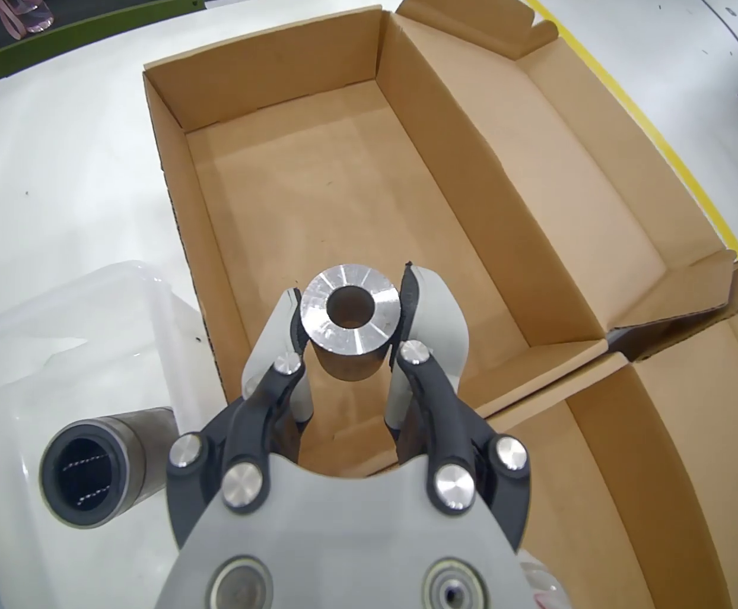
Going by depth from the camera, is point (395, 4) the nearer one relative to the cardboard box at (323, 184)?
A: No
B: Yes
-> A
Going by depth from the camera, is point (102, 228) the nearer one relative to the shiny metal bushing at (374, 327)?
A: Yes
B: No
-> B
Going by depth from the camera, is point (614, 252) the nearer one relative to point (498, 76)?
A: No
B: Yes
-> B
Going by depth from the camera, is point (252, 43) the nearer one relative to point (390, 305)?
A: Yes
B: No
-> B
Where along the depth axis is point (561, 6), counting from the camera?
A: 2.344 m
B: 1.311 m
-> B
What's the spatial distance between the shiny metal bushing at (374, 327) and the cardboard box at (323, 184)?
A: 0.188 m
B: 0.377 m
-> A
